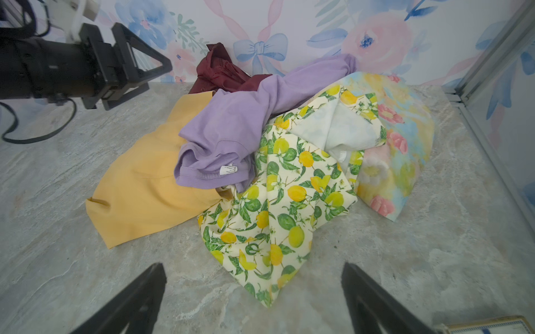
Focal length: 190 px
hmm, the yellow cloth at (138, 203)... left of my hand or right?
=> Left.
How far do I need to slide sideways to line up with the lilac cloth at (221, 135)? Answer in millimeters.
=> Left by 46 millimetres.
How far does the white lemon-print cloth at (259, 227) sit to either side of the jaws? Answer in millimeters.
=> Right by 10 millimetres.
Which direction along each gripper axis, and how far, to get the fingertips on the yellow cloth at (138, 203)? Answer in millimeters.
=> Left by 173 millimetres, down by 88 millimetres, forward by 172 millimetres.
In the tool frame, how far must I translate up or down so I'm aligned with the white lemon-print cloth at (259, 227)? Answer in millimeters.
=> Down by 100 millimetres.
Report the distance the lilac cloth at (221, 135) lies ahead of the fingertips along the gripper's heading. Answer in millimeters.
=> 217 millimetres.
